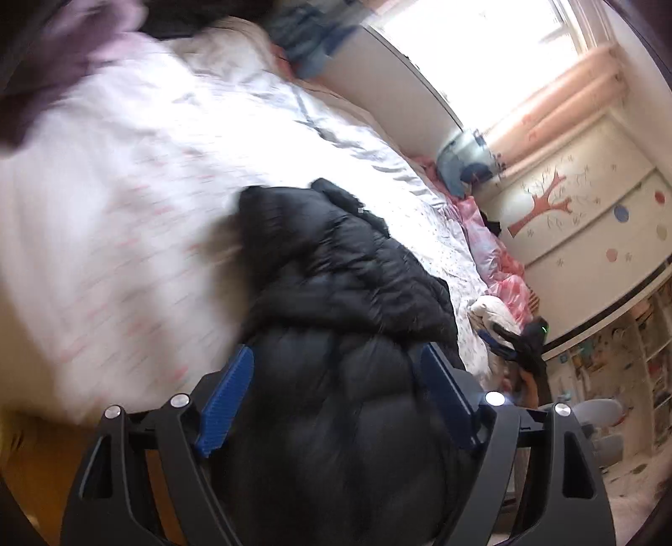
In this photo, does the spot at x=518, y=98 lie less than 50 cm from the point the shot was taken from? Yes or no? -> no
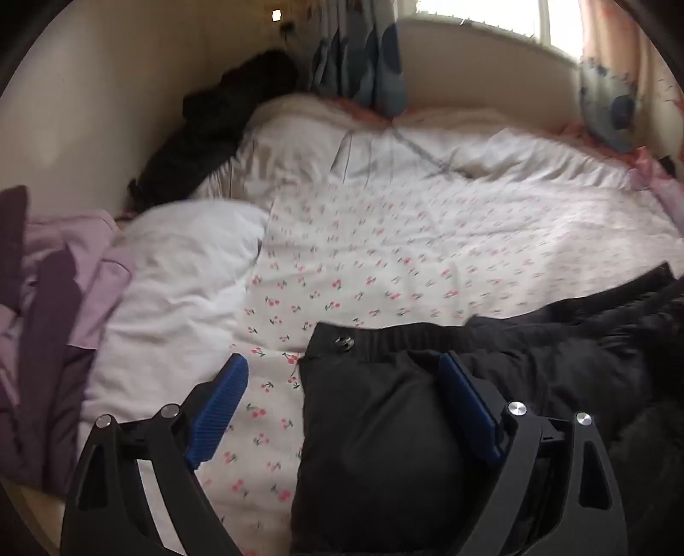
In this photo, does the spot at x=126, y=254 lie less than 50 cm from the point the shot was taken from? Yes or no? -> yes
